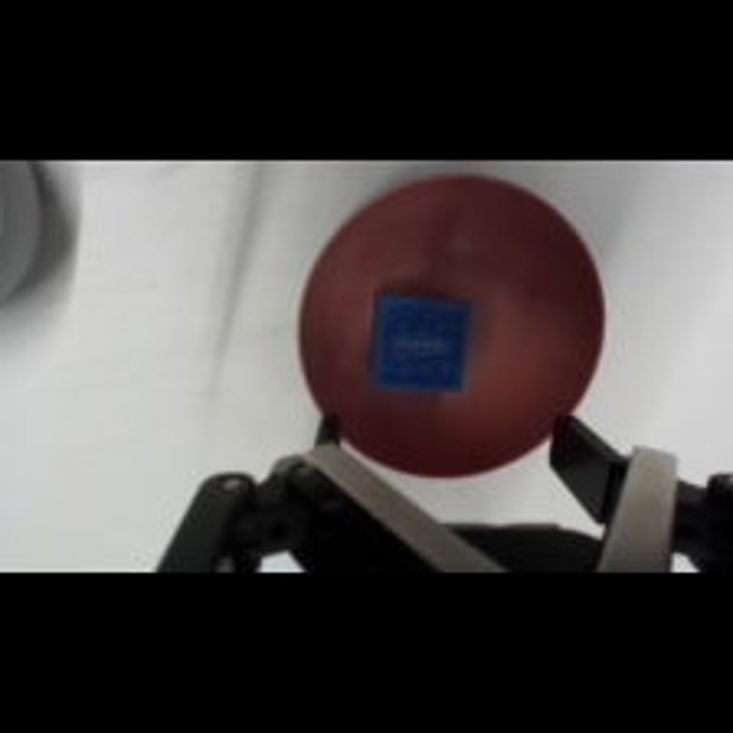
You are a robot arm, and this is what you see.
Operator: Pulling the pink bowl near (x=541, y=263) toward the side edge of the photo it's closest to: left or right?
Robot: right
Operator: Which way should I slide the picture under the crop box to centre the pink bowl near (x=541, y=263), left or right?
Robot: left
